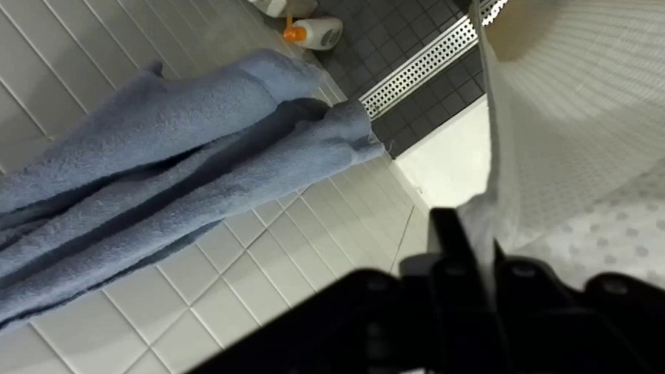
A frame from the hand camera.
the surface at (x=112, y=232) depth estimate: 43.1 centimetres.
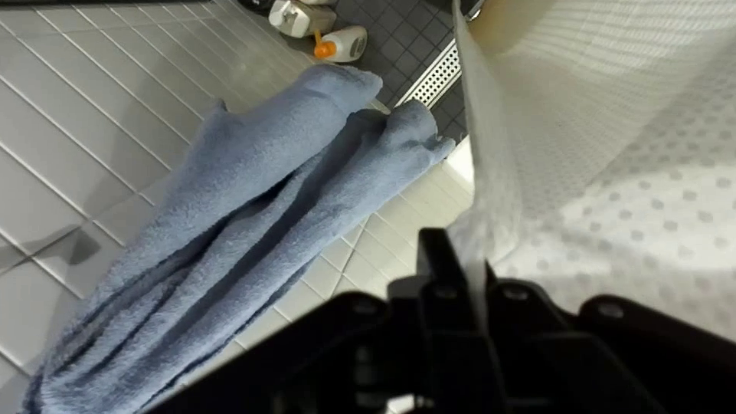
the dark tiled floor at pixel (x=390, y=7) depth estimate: 141.5 centimetres.
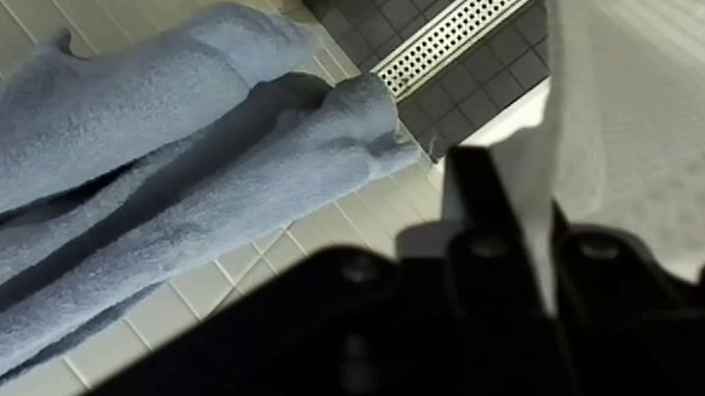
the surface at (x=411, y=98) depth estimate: 153.3 centimetres.
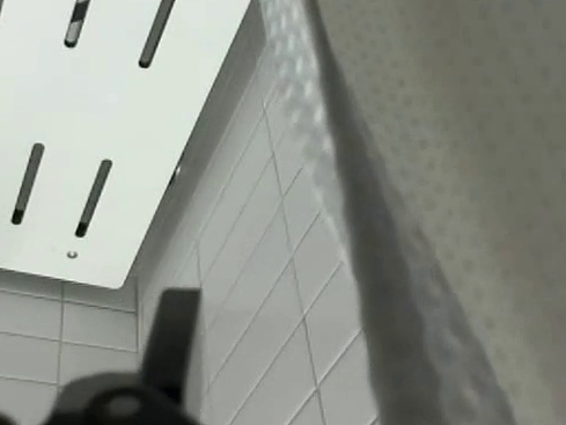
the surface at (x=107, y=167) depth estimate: 113.6 centimetres.
